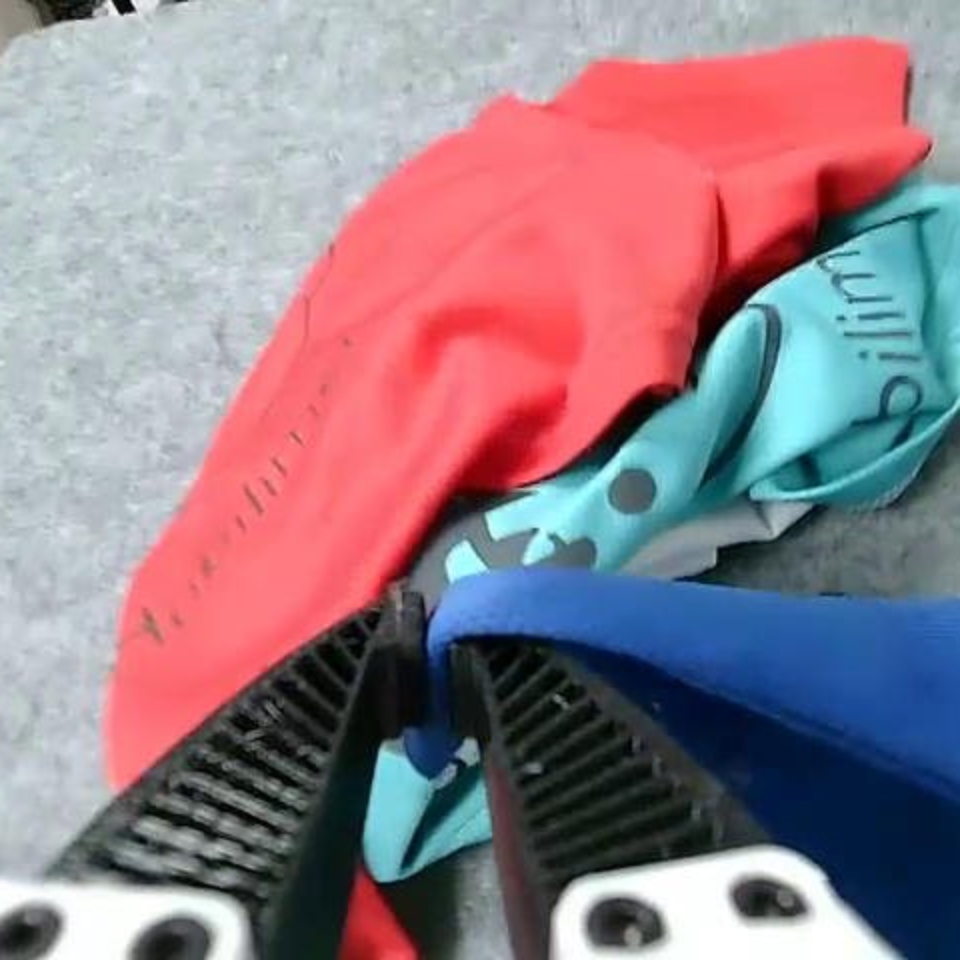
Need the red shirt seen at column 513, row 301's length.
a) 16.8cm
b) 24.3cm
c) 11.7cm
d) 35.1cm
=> b)
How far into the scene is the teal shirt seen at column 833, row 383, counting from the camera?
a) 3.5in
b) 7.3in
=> b)
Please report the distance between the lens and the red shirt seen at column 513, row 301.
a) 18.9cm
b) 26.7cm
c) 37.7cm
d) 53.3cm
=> a)
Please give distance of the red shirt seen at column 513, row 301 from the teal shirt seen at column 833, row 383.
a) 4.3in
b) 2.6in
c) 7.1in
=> b)
